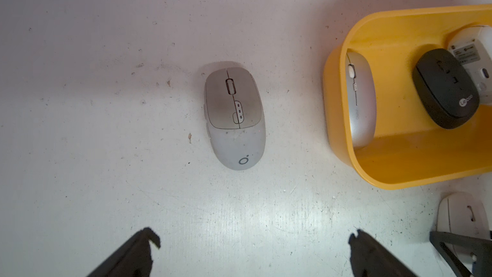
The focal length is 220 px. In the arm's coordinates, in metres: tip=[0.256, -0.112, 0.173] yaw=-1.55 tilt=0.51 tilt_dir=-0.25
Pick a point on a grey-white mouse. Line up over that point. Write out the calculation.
Grey-white mouse: at (233, 105)
Spot straight below the gripper: (230, 171)
Offset right in the picture ≈ 0.002 m
Offset up in the picture ≈ 0.070 m
Picture right, in the arm's axes = (cos(yaw), sin(yaw)) = (cos(-1.55), sin(-1.55)) = (0.021, -1.000)
Picture up, in the arm's axes = (-sin(yaw), cos(yaw)) = (1.000, 0.021)
Move = offset right × picture right + offset up × picture up = 0.002 × (0.021, -1.000) + 0.070 × (1.000, 0.021) = (0.070, -0.001) m
New position = tip + move = (0.256, -0.112) + (0.070, -0.001) = (0.326, -0.113) m
Distance to move = √(0.070² + (-0.001)²) = 0.070 m
Lined up before moving (within 0.02 m)? 0.070 ≥ 0.02, so no
